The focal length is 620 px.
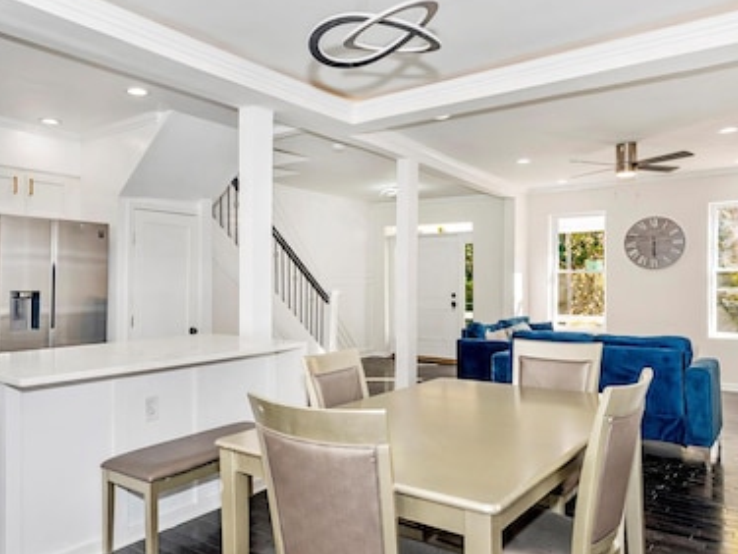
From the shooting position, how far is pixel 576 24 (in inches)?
146

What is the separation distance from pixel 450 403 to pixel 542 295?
6731mm

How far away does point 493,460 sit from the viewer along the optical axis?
6.04 ft

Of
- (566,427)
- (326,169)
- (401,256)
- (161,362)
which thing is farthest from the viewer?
(326,169)

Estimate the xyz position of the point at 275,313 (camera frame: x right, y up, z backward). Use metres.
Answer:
(-1.09, -0.42, -7.08)

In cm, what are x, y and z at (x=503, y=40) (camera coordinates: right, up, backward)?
(76, 137, -386)

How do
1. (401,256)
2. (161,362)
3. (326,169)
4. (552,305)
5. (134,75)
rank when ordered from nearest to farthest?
(161,362), (134,75), (401,256), (326,169), (552,305)

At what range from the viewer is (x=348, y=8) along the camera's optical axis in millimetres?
3331

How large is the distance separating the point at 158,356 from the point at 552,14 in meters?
2.79

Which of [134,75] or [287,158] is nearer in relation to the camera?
[134,75]

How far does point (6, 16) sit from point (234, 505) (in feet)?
8.22

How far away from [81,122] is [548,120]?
400 centimetres

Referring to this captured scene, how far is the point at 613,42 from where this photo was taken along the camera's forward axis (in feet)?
12.9

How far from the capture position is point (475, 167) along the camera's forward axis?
7724mm

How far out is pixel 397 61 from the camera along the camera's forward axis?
4.14 meters

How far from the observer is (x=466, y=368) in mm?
5904

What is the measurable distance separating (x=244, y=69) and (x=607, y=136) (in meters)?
3.86

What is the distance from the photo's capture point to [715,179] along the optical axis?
8080 millimetres

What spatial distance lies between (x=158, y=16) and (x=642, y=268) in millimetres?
7029

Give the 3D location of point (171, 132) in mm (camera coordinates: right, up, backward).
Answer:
(-1617, 1168, -5006)

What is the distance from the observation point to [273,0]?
3.21 m

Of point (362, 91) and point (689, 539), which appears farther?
point (362, 91)
